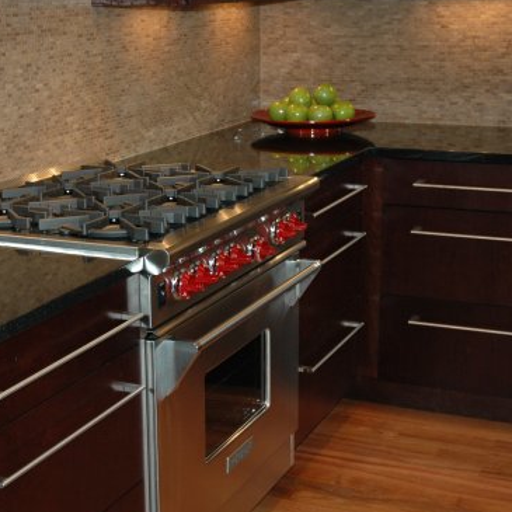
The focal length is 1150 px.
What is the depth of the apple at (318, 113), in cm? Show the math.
Opposite edges: (307, 113), (333, 113)
Physical size ≈ 9.1 cm
Size in the image = 333 - 307 = 26 px
Distance from the camera = focal length * physical size / size in the image = 1150 * 9.1 / 26 = 402.5 cm
